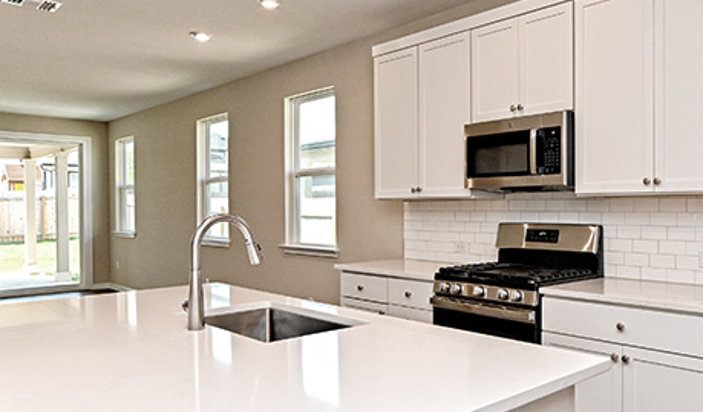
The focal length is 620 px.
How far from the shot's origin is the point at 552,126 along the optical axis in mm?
2943

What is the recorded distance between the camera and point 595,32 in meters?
2.75

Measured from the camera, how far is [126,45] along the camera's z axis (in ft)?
17.8

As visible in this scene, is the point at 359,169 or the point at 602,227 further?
the point at 359,169

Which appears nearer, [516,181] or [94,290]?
[516,181]

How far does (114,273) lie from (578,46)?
27.8 ft

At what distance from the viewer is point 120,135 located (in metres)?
9.55

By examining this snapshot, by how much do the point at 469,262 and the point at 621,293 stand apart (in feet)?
4.91

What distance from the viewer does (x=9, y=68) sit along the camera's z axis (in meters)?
6.45

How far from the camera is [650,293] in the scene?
244cm

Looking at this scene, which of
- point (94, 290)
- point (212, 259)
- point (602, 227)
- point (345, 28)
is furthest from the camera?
point (94, 290)

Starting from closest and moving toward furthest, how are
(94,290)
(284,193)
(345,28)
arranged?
1. (345,28)
2. (284,193)
3. (94,290)

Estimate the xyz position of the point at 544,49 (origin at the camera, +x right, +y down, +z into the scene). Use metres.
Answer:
(0.98, -0.79, 3.01)

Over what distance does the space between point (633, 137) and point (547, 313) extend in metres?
0.88

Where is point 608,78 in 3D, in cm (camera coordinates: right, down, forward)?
(118, -59, 270)

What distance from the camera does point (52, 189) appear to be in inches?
389

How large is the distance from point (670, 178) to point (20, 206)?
915 cm

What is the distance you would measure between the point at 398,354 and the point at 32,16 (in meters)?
4.15

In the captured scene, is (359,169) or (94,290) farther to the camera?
(94,290)

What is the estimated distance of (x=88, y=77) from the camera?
675cm

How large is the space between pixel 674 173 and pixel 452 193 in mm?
1430

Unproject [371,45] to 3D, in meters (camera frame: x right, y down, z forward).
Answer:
(0.18, -1.20, 4.72)

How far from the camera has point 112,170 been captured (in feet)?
32.4
